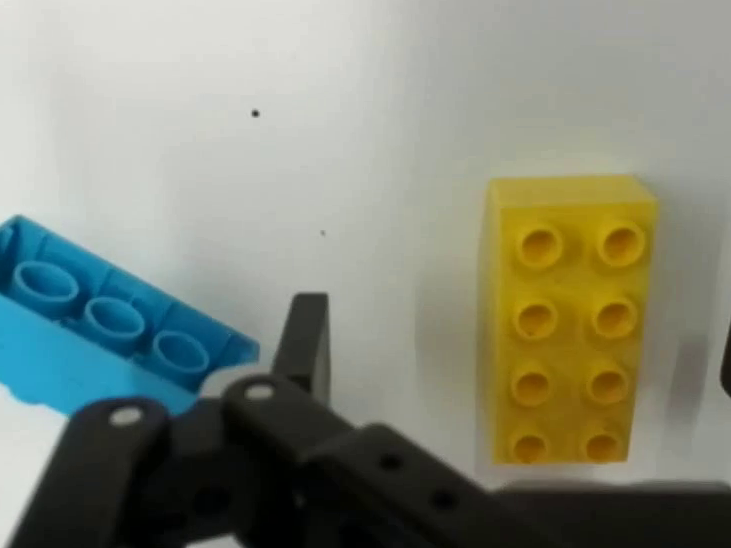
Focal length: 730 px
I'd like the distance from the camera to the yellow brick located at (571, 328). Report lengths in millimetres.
Roughly 155 mm from the viewpoint.
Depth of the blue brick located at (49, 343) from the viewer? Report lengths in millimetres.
Roughly 151 mm from the viewpoint.
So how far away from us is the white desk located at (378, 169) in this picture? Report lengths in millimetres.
That's 165 mm.
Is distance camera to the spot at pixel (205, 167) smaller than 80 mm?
No
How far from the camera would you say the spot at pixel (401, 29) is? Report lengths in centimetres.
15.3 cm from the camera.
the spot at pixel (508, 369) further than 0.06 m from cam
Yes
